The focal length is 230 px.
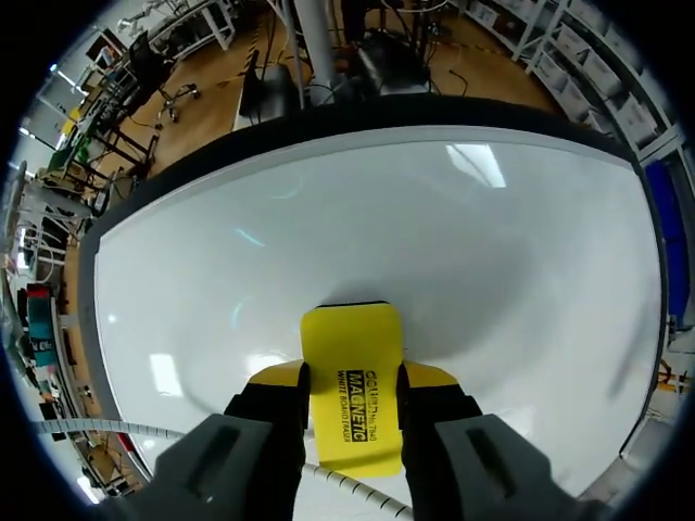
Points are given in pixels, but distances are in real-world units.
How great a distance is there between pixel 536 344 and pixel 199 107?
212.0 centimetres

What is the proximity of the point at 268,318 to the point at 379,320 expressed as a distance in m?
0.077

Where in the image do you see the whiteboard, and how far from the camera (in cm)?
(455,239), 13.4 cm

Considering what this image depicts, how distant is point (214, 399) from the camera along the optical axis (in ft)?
0.437

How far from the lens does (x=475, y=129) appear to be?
0.142 metres

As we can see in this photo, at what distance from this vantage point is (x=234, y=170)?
0.155 metres

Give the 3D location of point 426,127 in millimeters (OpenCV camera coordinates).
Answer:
(56, -106, 145)

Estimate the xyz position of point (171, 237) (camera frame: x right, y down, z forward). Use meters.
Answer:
(-0.161, -0.025, 0.154)

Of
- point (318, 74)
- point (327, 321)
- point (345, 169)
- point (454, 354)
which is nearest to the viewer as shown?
point (327, 321)

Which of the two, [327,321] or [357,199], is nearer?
[327,321]

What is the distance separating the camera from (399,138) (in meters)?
0.146

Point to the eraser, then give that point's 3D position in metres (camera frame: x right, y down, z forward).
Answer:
(349, 348), at (-0.002, 0.037, 0.098)

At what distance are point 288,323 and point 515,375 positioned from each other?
6.36 inches

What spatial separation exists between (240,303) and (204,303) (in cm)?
3.4

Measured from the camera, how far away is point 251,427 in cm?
5.0

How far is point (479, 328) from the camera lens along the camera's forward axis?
12.6cm

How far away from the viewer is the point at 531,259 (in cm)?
12.7

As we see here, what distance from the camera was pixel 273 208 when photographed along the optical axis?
14.7 cm
